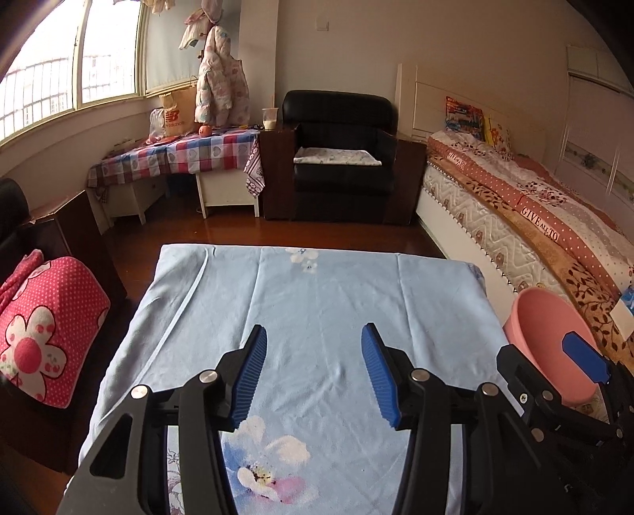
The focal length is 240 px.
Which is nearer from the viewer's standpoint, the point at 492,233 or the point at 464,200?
the point at 492,233

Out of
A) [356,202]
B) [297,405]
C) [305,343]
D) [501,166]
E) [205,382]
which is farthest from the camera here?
[356,202]

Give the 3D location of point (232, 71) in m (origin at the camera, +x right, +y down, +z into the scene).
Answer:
(-0.570, -1.356, 1.187)

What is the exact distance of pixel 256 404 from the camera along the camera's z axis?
210mm

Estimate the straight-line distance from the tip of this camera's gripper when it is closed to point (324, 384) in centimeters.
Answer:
13.1

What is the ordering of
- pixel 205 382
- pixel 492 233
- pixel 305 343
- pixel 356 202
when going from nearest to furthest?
pixel 205 382 < pixel 305 343 < pixel 492 233 < pixel 356 202

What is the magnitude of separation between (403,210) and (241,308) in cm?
133.3

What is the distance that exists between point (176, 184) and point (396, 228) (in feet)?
5.77

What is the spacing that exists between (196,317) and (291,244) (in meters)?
1.02

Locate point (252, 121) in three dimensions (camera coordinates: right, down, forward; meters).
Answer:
(-0.479, -1.119, 1.555)

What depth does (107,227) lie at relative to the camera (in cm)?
138.0

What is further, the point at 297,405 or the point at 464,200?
the point at 464,200

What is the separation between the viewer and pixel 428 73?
1286 mm

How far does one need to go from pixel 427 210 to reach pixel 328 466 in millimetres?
1385

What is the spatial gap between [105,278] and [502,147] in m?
2.74

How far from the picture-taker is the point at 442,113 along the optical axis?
1.45m

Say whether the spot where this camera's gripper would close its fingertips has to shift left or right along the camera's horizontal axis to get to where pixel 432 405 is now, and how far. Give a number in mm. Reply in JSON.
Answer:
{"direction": "right", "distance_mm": 35}

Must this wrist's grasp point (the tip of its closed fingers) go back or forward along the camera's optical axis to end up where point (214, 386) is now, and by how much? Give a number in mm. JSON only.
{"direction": "back", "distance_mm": 59}

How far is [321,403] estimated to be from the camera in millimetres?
215

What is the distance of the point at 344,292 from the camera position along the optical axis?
331mm

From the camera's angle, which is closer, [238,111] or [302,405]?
[302,405]

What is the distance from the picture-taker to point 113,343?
722 millimetres

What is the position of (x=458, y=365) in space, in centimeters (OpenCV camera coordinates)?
(17.2, 11.6, 24.2)

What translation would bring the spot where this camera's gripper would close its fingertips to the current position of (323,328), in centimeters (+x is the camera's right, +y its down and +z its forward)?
(1.0, 3.6, 15.6)

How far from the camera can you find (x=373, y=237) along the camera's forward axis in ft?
4.45

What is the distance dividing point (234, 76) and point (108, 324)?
65.78 inches

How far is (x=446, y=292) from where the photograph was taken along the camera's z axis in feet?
1.09
